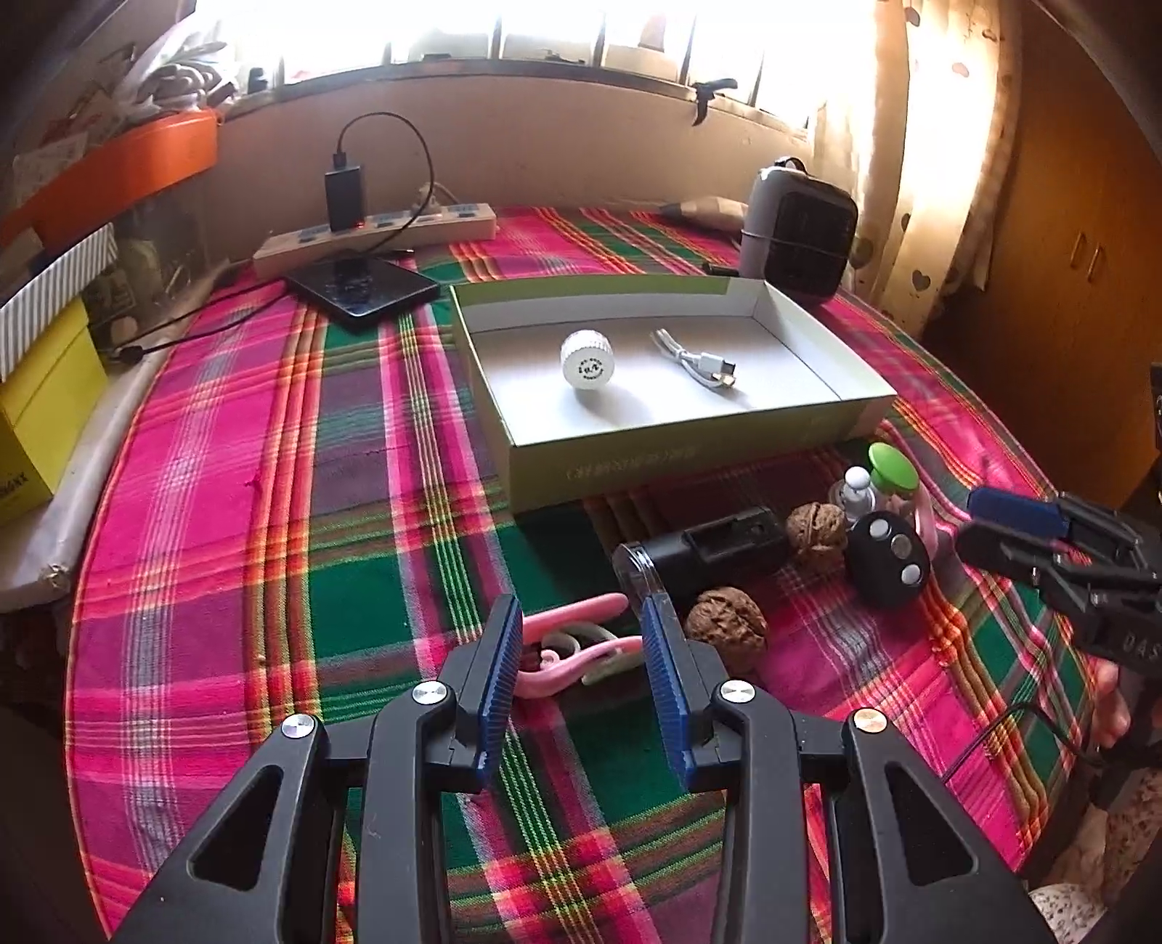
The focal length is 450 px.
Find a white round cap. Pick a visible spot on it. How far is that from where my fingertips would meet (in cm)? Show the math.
Where the fingertips would meet: at (580, 610), depth ≈ 13.1 cm
White round cap: at (587, 355), depth ≈ 21.5 cm
Ahead = object depth − fingertip depth = 21.5 − 13.1 = 8.4 cm
Right of the fingertips ≈ 0.3 cm
Down from the fingertips ≈ -10.3 cm
Total distance = √(ahead² + right² + down²) = √(8.4² + 0.3² + (-10.3)²) = 13.3 cm
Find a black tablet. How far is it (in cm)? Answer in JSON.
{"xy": [356, 290], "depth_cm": 27.6}
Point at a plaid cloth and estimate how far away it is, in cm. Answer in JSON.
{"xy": [304, 529], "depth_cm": 15.7}
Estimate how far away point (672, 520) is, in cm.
18.2
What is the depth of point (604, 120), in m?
0.455
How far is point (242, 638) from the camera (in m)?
0.122
